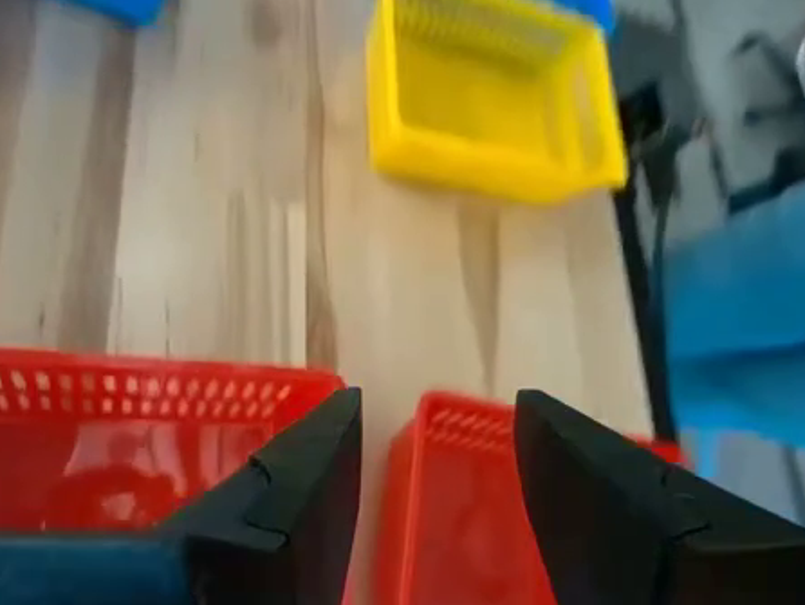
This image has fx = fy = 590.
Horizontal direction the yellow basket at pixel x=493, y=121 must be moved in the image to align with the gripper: left.
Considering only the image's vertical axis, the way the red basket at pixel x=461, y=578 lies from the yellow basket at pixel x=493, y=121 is down.
